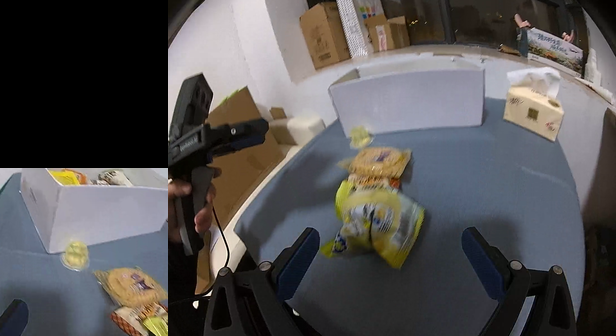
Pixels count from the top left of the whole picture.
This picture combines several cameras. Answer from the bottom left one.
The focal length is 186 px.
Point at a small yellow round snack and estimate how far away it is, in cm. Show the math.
Location: (76, 256)
Opposite edges: (75, 241), (75, 270)
Size in pixels = 270 − 241 = 29 px
True size ≈ 4.3 cm
Depth = focal length × true size / size in pixels = 186 × 4.3 / 29 = 27.6 cm
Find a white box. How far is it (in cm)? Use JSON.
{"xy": [109, 213], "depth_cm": 28.9}
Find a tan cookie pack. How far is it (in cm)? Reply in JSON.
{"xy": [133, 287], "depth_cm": 25.5}
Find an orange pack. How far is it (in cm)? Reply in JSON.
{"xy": [130, 323], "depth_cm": 22.1}
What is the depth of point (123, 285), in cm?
25.4
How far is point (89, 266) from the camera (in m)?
0.29
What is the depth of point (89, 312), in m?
0.23
